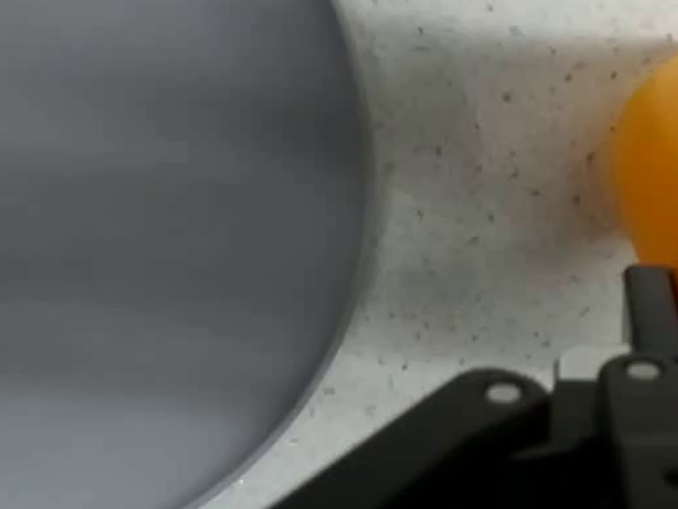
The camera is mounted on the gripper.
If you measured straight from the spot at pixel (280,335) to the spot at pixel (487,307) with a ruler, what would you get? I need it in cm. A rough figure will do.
Roughly 6 centimetres.
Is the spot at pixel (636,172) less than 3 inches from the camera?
No.
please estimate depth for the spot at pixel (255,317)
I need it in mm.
Roughly 280 millimetres.
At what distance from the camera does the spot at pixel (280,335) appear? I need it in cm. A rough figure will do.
Roughly 28 centimetres.
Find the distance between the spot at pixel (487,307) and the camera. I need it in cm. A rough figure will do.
Roughly 29 centimetres.
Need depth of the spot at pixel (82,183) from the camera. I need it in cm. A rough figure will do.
Roughly 27 centimetres.
